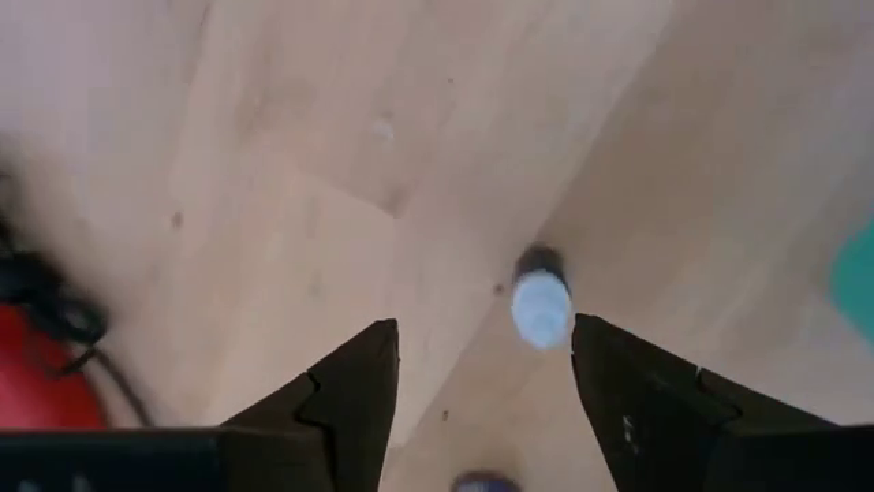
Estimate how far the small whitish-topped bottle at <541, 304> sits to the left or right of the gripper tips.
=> right by 2.2 cm
